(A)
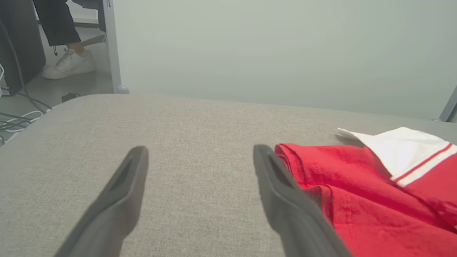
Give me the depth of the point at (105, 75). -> The z-distance from the camera to the point at (105, 75) is 160.9 cm.
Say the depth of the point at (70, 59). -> The depth of the point at (70, 59) is 152.7 cm.
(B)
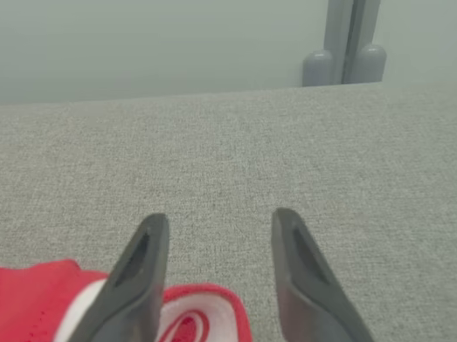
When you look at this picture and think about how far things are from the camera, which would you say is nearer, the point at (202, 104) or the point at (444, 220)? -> For the point at (202, 104) versus the point at (444, 220), closer to the camera is the point at (444, 220).
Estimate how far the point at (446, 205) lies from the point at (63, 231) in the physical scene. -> Measured in 3D, the distance from the point at (63, 231) to the point at (446, 205) is 18.0 cm.
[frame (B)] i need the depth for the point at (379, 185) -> Relative to the camera, the point at (379, 185) sits at a depth of 21.5 cm.
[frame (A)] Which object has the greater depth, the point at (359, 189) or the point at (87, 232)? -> Of the point at (359, 189) and the point at (87, 232), the more remote from the camera is the point at (359, 189).
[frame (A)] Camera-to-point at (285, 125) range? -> The point at (285, 125) appears at a camera distance of 41.8 cm.
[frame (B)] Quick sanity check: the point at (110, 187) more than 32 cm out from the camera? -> no
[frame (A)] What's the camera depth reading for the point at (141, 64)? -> The photo places the point at (141, 64) at a depth of 78.6 cm.
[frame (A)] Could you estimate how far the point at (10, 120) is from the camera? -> The range from the camera to the point at (10, 120) is 105.3 cm.
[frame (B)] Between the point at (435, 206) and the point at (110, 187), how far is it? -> The actual distance between the point at (110, 187) and the point at (435, 206) is close to 16.0 cm.
